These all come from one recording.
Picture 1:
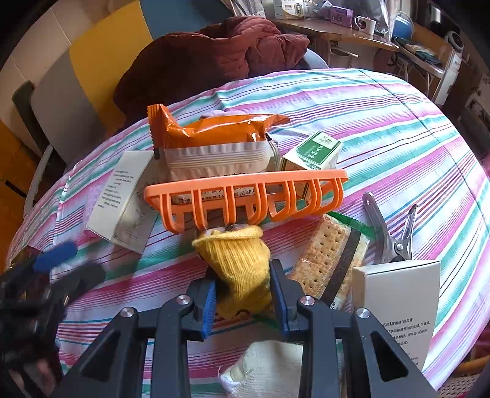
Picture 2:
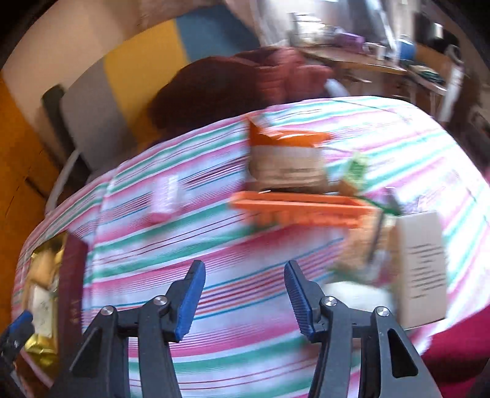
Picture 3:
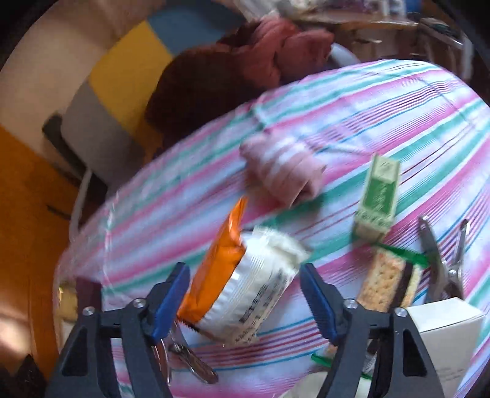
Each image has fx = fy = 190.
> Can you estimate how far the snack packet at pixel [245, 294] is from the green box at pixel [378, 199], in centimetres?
12.3 cm
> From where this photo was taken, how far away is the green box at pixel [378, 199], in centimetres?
12.0 cm
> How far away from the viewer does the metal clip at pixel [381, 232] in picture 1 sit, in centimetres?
13.5 cm
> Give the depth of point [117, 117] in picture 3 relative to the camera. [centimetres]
63.7 cm
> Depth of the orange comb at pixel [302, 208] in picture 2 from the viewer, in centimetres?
17.3 cm
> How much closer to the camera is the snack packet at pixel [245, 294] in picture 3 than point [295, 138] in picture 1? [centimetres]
8.8 cm
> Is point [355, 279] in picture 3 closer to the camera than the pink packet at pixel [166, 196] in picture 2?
yes
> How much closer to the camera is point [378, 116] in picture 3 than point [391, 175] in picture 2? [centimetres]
4.7 cm
